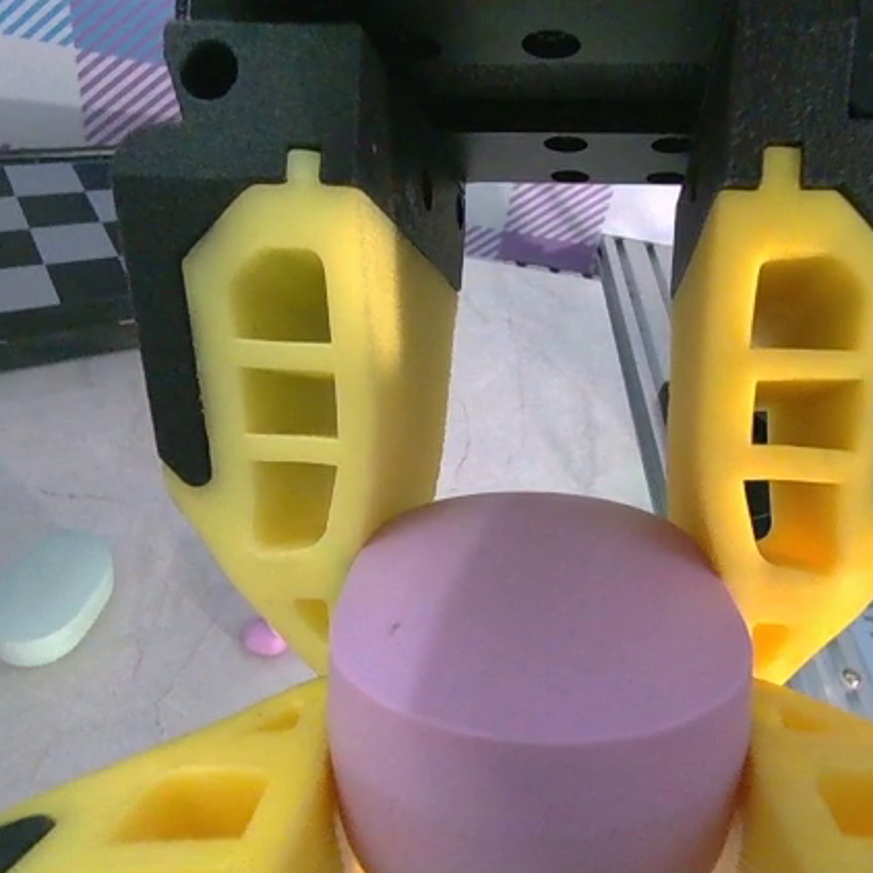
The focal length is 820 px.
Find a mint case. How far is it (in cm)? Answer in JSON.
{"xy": [44, 596], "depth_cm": 33.4}
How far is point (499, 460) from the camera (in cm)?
49.5
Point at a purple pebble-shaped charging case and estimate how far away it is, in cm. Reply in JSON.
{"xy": [540, 712], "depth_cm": 6.2}
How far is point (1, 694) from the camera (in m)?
0.326
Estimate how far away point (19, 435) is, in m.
0.424
